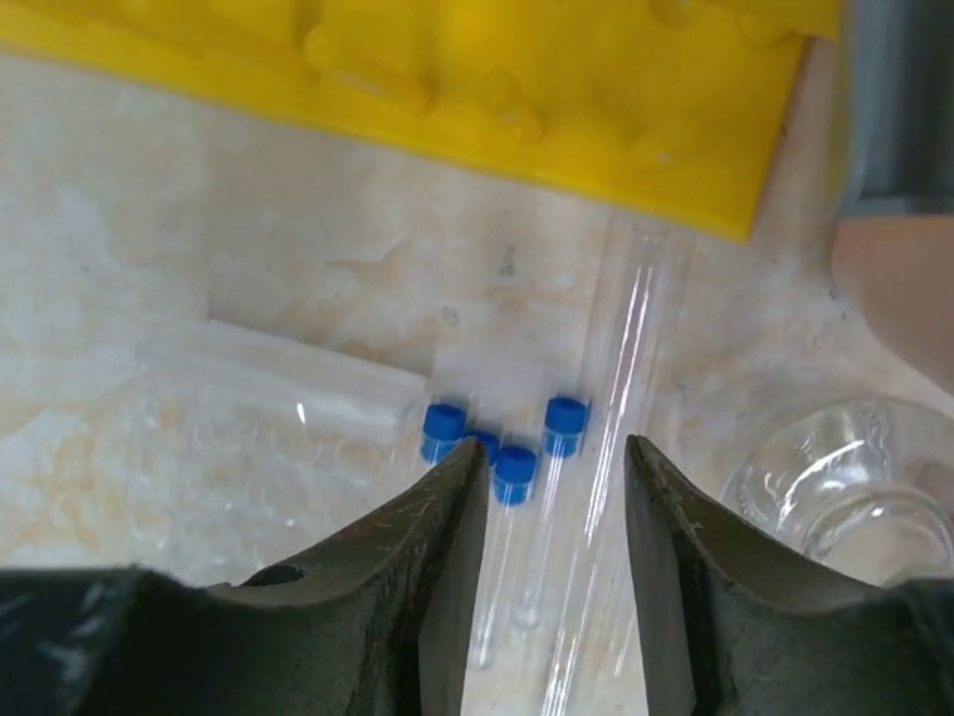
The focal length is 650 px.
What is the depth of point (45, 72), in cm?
19.2
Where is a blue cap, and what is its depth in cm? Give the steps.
Position in the image: (565, 409)
Edge pixels: (561, 457), (569, 397)
Apparent size = √((569 − 561)² + (457 − 397)²) = 61 px
Physical size ≈ 2.0 cm
Depth = focal length × physical size ÷ apparent size = 650 × 2.0 ÷ 61 = 21.3 cm
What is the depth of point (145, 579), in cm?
3.4
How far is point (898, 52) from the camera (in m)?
0.07
